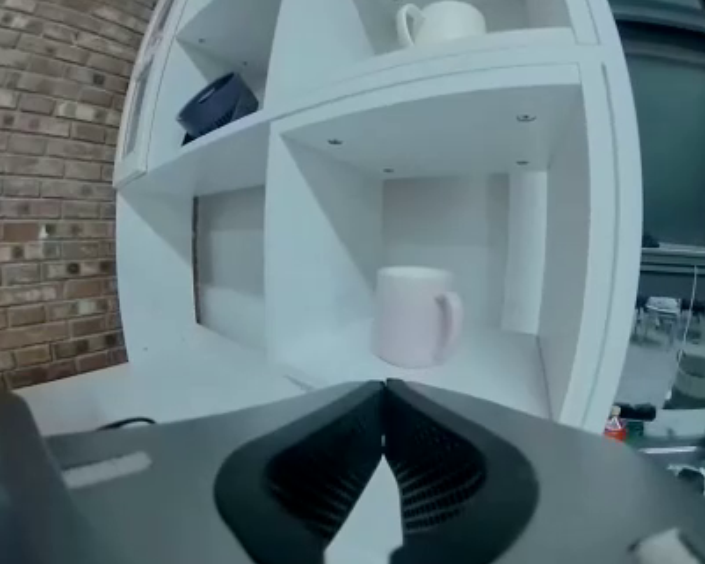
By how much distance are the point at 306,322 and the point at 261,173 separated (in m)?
0.357

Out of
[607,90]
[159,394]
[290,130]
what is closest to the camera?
[607,90]

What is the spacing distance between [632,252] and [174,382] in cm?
88.1

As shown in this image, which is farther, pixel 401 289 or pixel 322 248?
pixel 322 248

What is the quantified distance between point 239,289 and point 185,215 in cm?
32.1

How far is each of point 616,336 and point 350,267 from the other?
1.020 feet

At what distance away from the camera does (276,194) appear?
0.834 feet

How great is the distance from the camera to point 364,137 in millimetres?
250

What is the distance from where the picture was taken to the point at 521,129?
185mm

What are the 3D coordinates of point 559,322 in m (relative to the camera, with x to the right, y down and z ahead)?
(0.168, 0.037, 0.179)

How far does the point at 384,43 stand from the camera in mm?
369

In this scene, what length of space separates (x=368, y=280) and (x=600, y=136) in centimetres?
34.8

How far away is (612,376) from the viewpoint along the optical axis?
0.116 meters

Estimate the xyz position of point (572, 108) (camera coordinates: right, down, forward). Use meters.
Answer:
(0.154, -0.123, 0.126)

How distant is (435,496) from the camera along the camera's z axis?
0.073 metres

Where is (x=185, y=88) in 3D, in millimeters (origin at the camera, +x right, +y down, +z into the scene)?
(-395, -423, 471)

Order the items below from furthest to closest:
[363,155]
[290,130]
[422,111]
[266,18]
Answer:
[266,18] → [363,155] → [290,130] → [422,111]

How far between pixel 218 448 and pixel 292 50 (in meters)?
0.338

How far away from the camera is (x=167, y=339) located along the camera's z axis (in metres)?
0.793

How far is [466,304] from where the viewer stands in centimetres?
46.7

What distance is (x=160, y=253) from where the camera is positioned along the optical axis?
0.745 metres

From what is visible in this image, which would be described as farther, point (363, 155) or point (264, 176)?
point (264, 176)

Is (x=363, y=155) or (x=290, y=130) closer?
(x=290, y=130)
